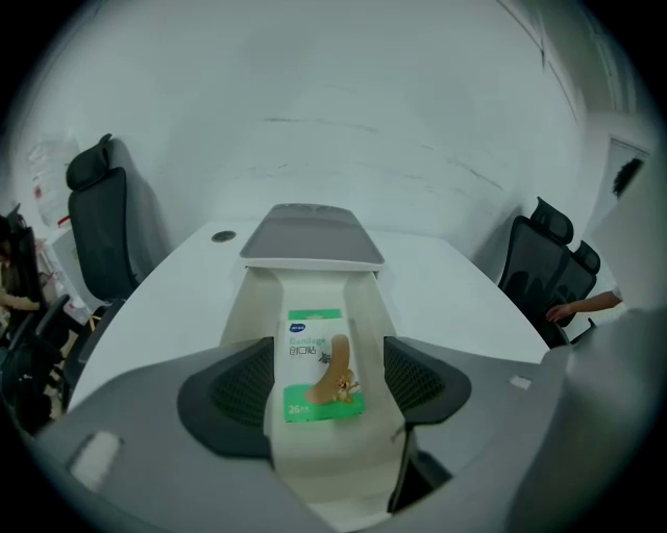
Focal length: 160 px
the depth at the package seen at (x=320, y=364) in inches? Answer in JSON.
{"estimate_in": 5.5}
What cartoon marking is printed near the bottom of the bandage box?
A small brown cartoon animal is printed there.
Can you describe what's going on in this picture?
A gripper with two dark, textured fingers is positioned over an open white drawer-like container holding a green and white box of bandages. The container sits on a white table against a scuffed white wall. Black office chairs stand on both sides, and parts of people are visible at the edges.
The spot at (x=328, y=225) or the spot at (x=276, y=157), farther from camera? Answer in JSON.
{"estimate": "spot at (x=276, y=157)"}
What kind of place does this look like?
It looks like an office or workroom with white walls.
